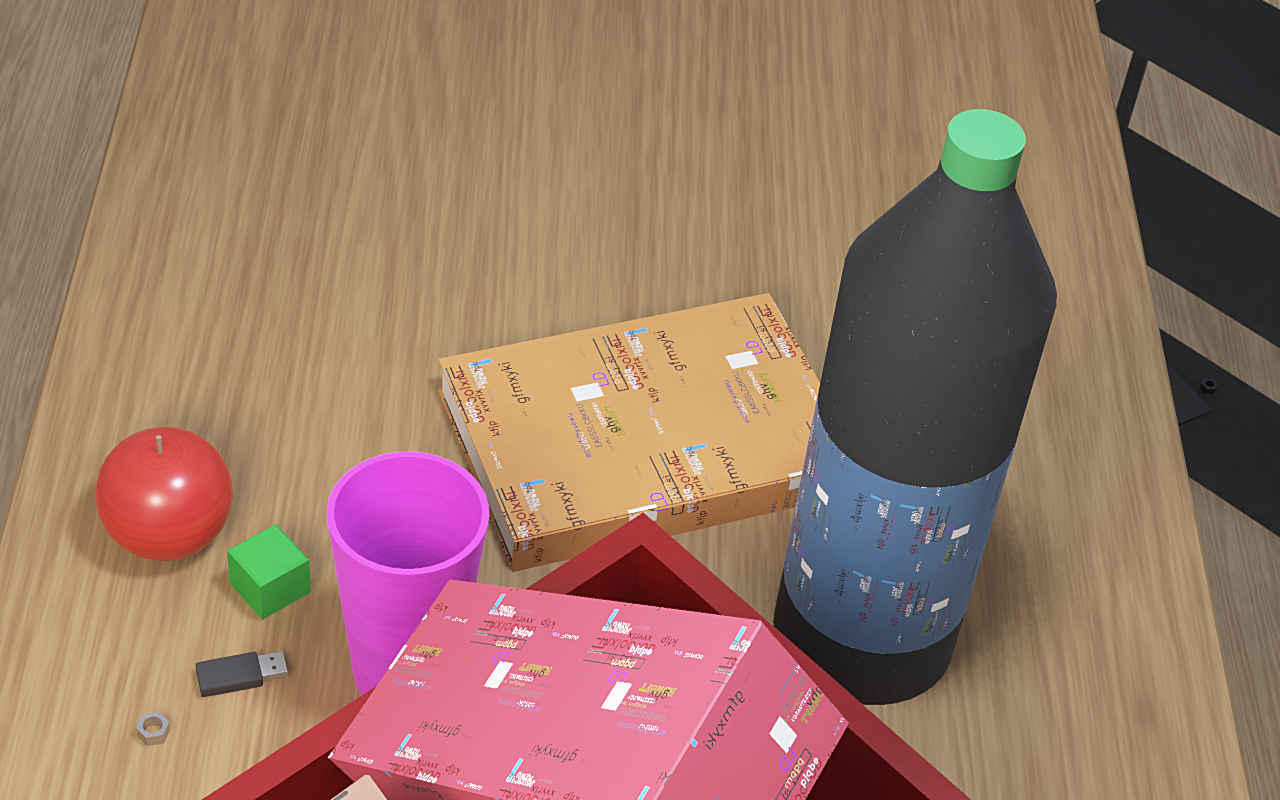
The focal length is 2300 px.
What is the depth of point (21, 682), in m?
1.05
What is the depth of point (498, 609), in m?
0.92
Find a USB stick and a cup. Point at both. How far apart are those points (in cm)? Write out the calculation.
USB stick: at (239, 672), depth: about 105.3 cm
Cup: at (401, 533), depth: about 104.0 cm
Gap in the image plane: about 9.9 cm
Depth gap = 105.3 - 104.0 = 1.3 cm
Distance = sqrt(gap in the image plane^2 + depth gap^2) = sqrt(9.9^2 + 1.3^2) = 10.0 cm
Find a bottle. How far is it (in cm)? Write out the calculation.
Pixel: (917, 419)
Edges: (821, 376), (1017, 434)
Span in pixels = sqrt((1017 - 821)^2 + (434 - 376)^2) = 204 px
Actual span: about 8.5 cm
Depth = focal length * actual span / span in pixels = 2300 * 8.5 / 204 = 95.8 cm
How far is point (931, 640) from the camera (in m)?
1.05
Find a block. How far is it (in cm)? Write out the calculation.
Pixel: (269, 571)
Edges: (236, 590), (302, 552)
Span in pixels = sqrt((302 - 236)^2 + (590 - 552)^2) = 76 px
Actual span: about 3.7 cm
Depth = focal length * actual span / span in pixels = 2300 * 3.7 / 76 = 112.0 cm
